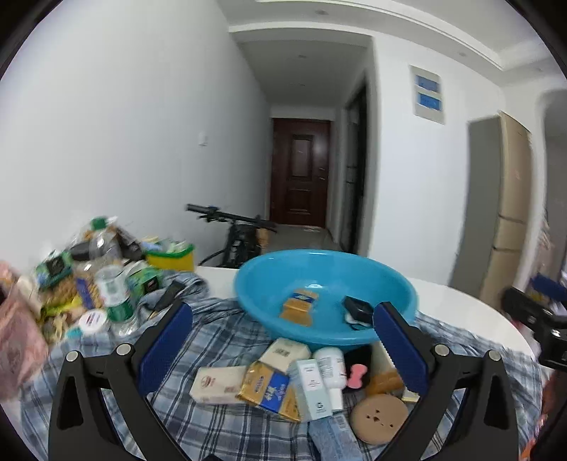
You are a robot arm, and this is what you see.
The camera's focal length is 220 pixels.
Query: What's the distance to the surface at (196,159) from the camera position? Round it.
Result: Roughly 1.3 m
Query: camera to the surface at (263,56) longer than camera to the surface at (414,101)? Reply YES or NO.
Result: YES
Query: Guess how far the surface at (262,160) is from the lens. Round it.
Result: Roughly 3.3 m
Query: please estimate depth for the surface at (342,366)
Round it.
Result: Roughly 0.2 m
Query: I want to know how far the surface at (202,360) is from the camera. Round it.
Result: Roughly 0.3 m
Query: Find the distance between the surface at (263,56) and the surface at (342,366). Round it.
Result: Roughly 2.7 m
